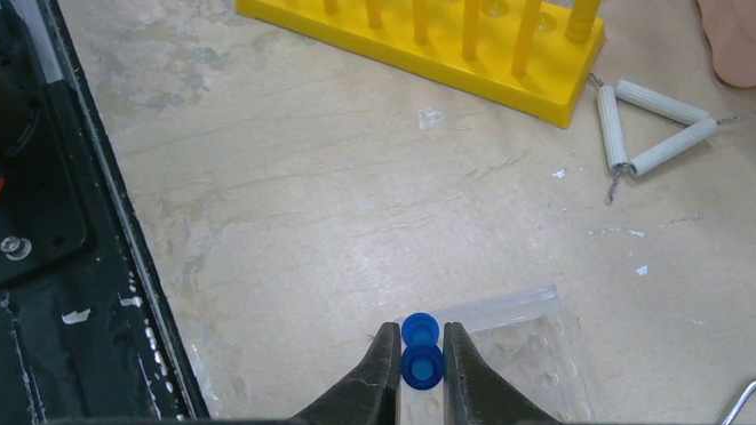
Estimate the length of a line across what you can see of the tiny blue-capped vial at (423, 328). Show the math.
Actual size ≈ 1.0 cm
Edges: (401, 330), (438, 327)
Size in the image = sqrt((438 - 401)^2 + (330 - 327)^2) = 37 px
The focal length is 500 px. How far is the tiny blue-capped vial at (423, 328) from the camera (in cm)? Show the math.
Distance from the camera = focal length * actual size / size in the image = 500 * 1.0 / 37 = 13.5 cm
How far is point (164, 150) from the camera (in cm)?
29.8
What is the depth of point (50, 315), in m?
0.257
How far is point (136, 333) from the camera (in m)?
0.256
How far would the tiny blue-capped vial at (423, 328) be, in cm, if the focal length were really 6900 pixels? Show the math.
Distance from the camera = focal length * actual size / size in the image = 6900 * 1.0 / 37 = 186.5 cm
